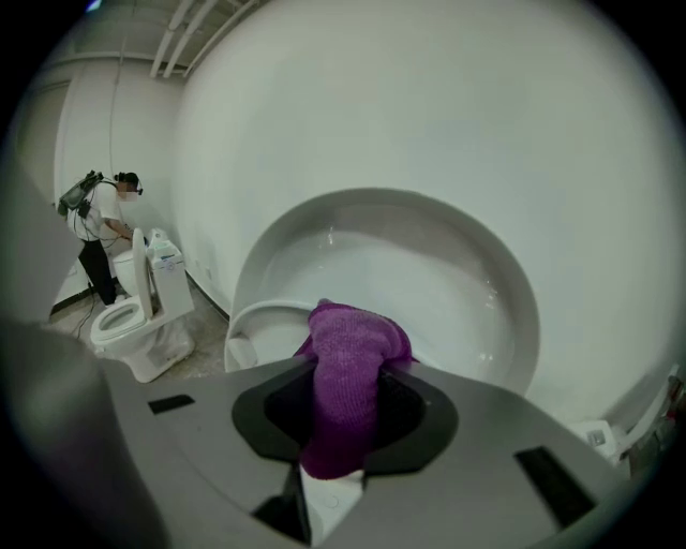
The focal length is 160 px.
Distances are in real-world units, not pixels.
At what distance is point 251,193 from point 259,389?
0.809 metres

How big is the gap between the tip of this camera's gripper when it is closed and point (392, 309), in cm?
7.8

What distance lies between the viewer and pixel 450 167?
27.4 cm

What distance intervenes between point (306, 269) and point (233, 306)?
0.395 feet

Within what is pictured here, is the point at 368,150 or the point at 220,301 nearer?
the point at 368,150

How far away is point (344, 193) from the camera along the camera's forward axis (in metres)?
0.136

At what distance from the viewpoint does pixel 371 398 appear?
3.01 inches

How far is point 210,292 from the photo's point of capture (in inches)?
48.07

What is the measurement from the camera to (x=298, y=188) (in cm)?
51.4

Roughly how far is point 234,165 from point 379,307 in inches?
37.89

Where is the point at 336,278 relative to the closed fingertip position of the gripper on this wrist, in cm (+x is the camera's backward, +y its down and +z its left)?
(-7.1, -5.0, 0.4)

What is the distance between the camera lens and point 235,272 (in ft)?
2.893

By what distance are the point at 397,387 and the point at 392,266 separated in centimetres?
10.7

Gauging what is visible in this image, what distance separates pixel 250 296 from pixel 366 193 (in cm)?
19.6

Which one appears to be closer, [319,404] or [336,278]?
[319,404]

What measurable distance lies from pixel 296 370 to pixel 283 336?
0.327ft

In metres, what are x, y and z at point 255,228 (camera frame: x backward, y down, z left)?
(-0.678, -0.215, 0.418)

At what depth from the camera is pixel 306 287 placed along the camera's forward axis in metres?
0.196

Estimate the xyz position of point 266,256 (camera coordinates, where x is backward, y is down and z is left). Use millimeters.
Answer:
(-187, -23, 98)

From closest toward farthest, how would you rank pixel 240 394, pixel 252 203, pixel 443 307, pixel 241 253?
pixel 240 394 < pixel 443 307 < pixel 252 203 < pixel 241 253

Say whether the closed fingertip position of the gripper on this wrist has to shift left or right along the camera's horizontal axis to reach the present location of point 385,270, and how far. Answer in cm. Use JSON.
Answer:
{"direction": "right", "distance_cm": 4.5}

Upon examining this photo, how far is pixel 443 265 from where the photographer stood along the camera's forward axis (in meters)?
0.133

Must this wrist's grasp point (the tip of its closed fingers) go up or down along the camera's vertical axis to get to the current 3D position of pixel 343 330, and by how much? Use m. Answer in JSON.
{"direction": "up", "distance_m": 0.022}

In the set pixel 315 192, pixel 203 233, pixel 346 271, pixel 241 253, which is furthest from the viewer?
pixel 203 233

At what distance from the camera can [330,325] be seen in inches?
3.53

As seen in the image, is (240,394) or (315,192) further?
(315,192)

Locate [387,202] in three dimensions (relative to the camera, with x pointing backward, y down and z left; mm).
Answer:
(-131, -64, -36)
